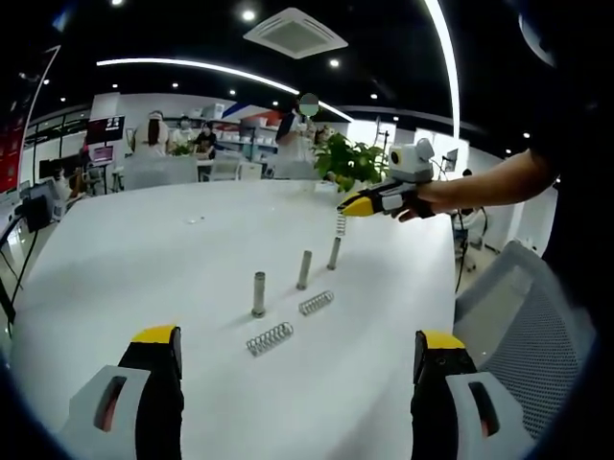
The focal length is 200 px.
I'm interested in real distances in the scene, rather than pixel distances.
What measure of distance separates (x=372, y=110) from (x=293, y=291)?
5648 mm

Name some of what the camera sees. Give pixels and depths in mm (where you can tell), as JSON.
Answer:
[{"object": "mesh chair", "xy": [537, 316]}, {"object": "pins", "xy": [258, 293], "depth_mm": 210}]

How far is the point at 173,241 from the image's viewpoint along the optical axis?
350mm

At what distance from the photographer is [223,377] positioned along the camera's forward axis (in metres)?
0.138

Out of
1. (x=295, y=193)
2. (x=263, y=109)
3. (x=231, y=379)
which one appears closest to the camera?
(x=231, y=379)

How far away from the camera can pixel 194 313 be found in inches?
7.89

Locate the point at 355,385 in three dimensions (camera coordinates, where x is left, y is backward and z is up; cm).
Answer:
(-4.8, -14.9, -13.9)

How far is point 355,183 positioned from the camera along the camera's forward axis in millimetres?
870

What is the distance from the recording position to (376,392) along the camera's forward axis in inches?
5.53

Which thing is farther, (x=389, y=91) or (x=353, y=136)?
(x=353, y=136)

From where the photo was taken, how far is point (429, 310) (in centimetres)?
26.4

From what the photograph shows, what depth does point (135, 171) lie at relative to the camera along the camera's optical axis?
2.404 feet

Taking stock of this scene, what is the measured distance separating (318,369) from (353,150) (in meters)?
0.874

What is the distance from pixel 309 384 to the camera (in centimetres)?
14.7

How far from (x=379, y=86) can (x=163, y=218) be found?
463.9cm

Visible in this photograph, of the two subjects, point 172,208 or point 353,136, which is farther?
point 353,136

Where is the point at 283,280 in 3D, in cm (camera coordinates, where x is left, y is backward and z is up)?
(3.2, -30.0, -6.4)

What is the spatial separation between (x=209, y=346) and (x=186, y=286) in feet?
0.364
